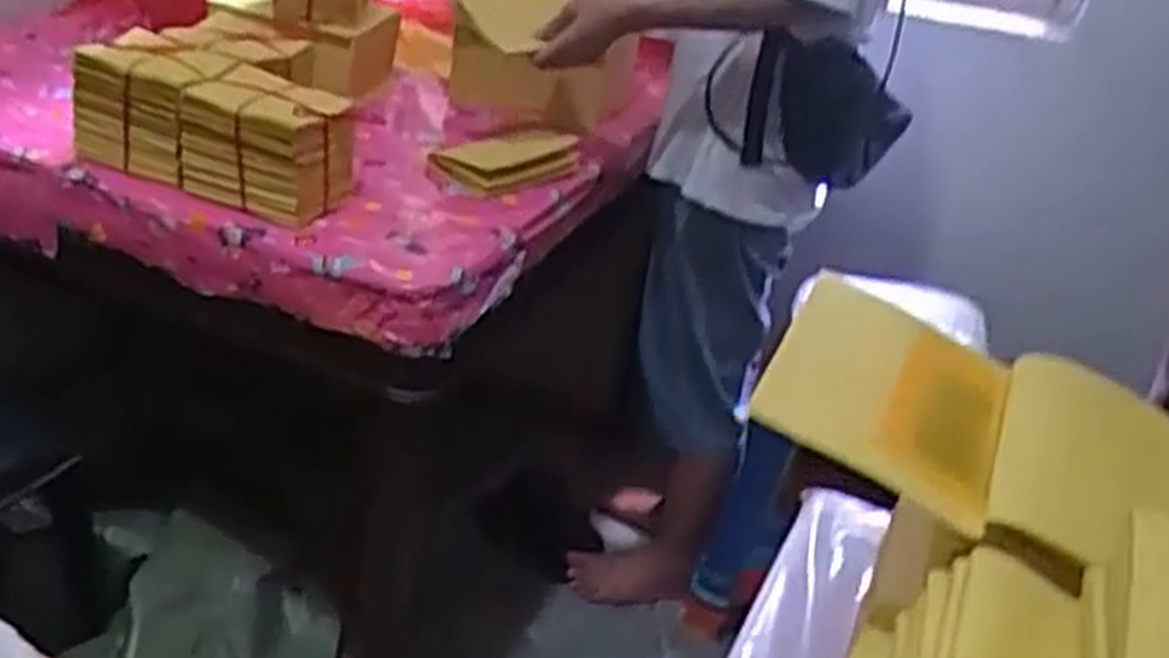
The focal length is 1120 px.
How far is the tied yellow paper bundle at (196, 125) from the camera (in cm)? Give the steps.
Edge pixels: (73, 69), (354, 158)
Actual size ≈ 34.2 cm
Size in the image = sqrt((354 - 73)^2 + (158 - 69)^2) = 295 px
Depth = focal length * actual size / size in the image = 1120 * 34.2 / 295 = 129.8 cm
